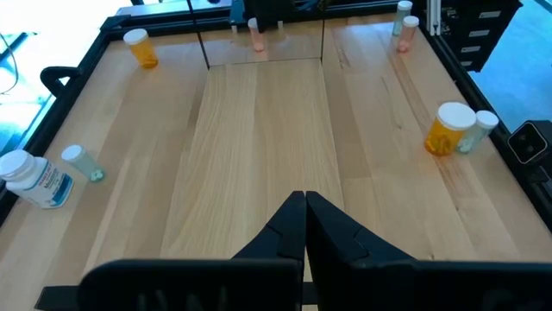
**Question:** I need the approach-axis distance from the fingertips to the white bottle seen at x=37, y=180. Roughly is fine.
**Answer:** 23 cm

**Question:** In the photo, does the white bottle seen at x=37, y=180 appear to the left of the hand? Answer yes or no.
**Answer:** Yes

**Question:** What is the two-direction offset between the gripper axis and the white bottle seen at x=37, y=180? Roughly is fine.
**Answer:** Left by 33 cm and down by 10 cm

